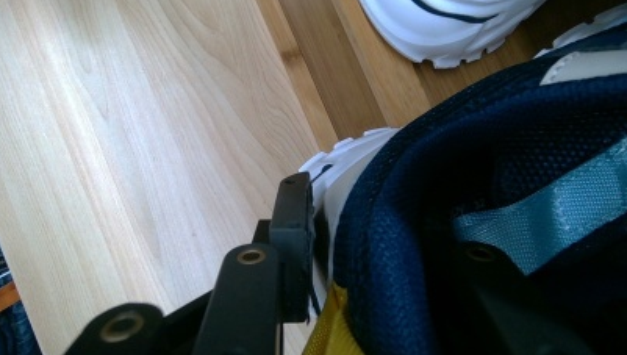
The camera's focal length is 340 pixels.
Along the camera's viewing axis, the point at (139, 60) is thirty-three centimetres out.
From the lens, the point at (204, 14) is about thirty-five centimetres away.
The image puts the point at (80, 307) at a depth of thirty-one centimetres.
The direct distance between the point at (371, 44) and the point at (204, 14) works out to twenty-six centimetres.
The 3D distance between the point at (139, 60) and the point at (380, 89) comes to twenty-eight centimetres.
